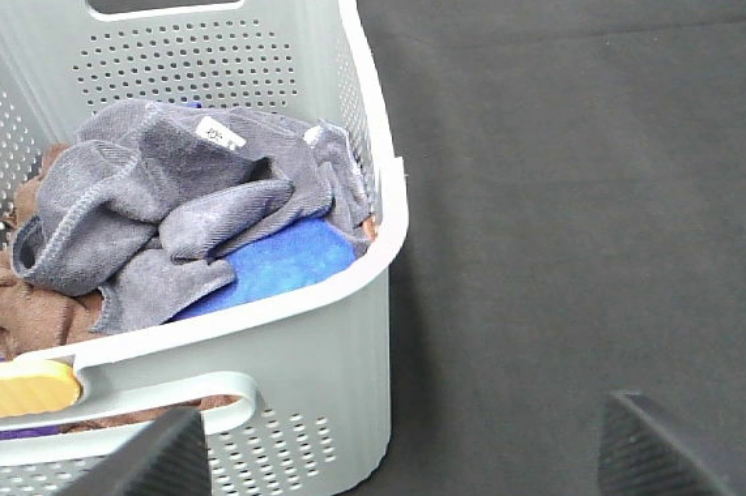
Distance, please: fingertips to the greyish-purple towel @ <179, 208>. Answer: Approximately 12.7 inches.
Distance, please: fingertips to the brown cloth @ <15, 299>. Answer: Approximately 13.2 inches.
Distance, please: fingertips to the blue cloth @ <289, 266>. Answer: Approximately 11.4 inches.
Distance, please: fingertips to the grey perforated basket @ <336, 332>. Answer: Approximately 4.9 inches.
